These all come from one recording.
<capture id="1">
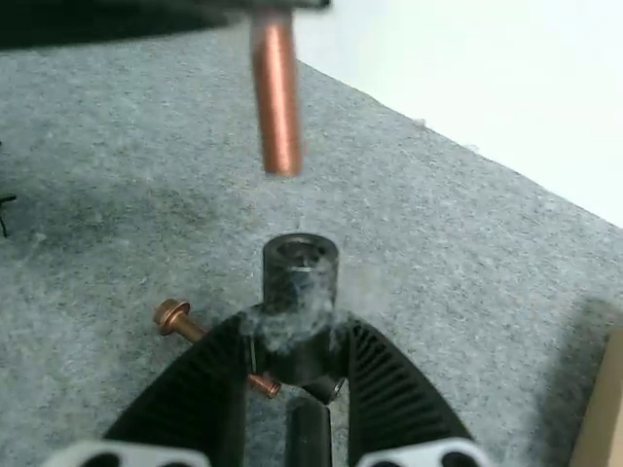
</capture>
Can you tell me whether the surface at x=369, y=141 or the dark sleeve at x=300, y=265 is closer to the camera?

the dark sleeve at x=300, y=265

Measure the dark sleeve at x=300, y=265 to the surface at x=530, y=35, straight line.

39.0 cm

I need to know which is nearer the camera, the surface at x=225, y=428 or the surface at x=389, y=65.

the surface at x=225, y=428

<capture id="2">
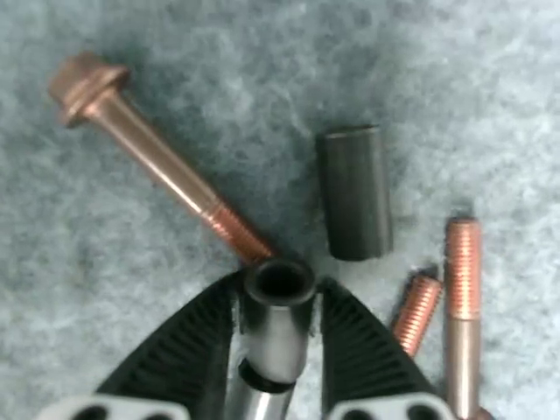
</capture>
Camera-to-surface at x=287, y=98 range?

11.3 cm

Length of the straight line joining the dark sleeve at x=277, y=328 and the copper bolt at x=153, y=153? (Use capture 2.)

5.7 cm

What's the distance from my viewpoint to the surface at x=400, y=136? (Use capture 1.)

45.8 cm

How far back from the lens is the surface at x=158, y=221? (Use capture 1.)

28.7 cm

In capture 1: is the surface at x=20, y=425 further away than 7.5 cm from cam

yes

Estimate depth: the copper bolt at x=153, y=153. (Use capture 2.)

10.5 cm

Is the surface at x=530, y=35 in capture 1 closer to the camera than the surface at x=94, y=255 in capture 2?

no

